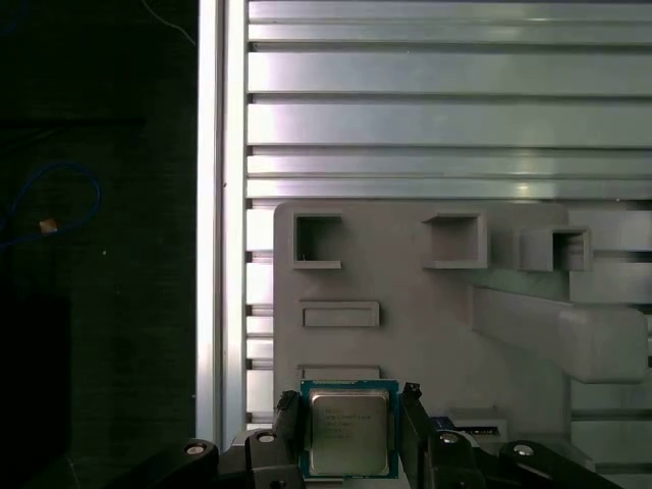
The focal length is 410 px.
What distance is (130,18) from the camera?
46.08 inches

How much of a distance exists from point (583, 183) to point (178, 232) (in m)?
1.055

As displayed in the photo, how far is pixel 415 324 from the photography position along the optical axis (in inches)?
11.62

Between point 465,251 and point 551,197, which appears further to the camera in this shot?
point 551,197

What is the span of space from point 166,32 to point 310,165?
112.9cm

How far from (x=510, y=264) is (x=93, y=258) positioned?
1180 millimetres

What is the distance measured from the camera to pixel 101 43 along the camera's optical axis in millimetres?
1172

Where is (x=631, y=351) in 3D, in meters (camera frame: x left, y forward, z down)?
(-0.120, 0.156, 0.040)

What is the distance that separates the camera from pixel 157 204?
1162 mm

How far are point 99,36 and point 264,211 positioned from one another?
1.223 metres

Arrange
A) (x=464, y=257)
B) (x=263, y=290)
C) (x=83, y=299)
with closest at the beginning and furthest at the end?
(x=464, y=257)
(x=263, y=290)
(x=83, y=299)

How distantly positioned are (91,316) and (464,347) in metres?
1.161

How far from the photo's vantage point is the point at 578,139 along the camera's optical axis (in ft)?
1.004

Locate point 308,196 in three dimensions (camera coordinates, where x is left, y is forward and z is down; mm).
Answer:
(12, 304, -41)

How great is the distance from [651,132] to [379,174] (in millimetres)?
212

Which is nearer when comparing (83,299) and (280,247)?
(280,247)

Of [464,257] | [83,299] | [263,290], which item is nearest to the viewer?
[464,257]

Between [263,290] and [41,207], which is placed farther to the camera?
[41,207]

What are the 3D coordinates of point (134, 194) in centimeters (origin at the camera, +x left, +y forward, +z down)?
(54.9, 116.3, -16.2)

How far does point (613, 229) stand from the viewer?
0.305 metres

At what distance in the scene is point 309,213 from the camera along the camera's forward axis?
0.262 m

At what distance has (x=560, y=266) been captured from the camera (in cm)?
28.3

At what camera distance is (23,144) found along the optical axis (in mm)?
1157
